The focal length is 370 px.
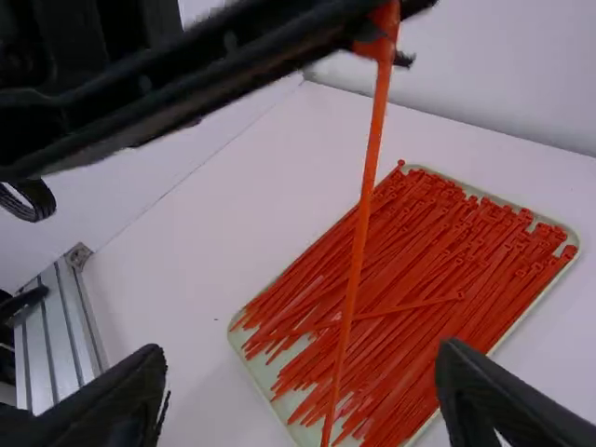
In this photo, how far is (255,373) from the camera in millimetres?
447

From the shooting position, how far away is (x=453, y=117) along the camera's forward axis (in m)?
0.626

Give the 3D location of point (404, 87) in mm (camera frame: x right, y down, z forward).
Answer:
(194, -259, 668)

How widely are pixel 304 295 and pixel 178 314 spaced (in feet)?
0.692

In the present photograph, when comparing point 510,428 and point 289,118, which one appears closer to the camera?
point 510,428

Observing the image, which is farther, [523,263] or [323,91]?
[323,91]

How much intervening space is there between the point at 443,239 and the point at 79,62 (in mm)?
447

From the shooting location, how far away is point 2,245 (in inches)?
25.84

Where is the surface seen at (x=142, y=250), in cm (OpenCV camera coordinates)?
(-29.8, 4.4, 69.5)

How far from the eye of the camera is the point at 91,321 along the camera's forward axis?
0.605 meters

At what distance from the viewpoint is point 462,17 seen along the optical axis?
1.621ft

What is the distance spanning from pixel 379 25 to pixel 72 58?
5.1 cm

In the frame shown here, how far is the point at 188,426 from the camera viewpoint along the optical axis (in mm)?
437

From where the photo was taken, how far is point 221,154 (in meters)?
0.810

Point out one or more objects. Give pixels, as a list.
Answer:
- tie [362,224]

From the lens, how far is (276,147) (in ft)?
2.437

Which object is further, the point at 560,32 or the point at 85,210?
the point at 85,210

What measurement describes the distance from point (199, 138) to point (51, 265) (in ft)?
1.278
